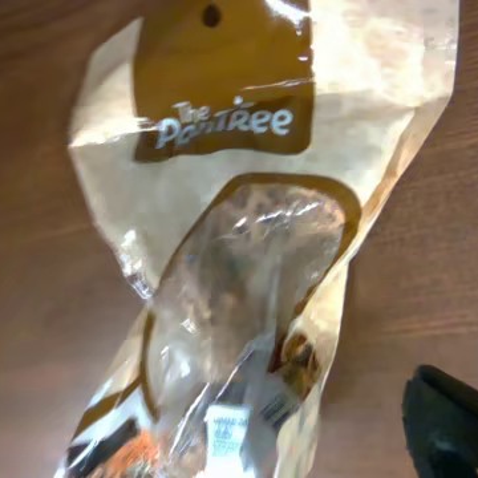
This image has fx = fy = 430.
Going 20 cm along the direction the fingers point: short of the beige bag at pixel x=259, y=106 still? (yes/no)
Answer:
No
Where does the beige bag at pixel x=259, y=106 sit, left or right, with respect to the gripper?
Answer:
Right
